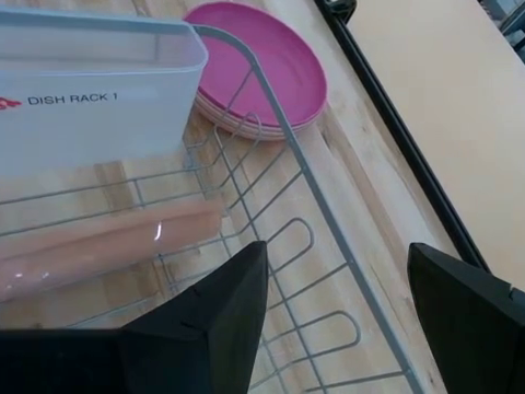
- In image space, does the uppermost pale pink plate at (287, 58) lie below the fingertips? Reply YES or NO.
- NO
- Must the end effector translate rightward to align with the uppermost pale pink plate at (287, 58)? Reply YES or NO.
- NO
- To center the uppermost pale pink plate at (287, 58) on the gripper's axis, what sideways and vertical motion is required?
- left: 0.041 meters and up: 0.067 meters
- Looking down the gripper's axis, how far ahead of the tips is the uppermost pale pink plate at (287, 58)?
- 0.427 meters
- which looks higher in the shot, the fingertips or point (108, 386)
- the fingertips
